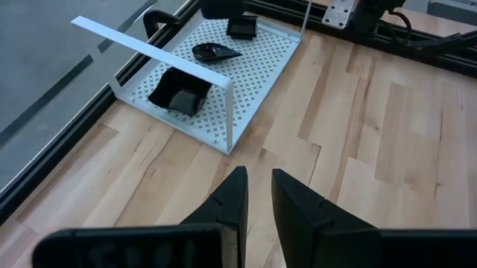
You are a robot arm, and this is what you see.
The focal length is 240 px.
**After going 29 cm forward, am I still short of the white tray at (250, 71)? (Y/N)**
Y

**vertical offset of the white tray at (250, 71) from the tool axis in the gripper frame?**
Up by 1.5 cm

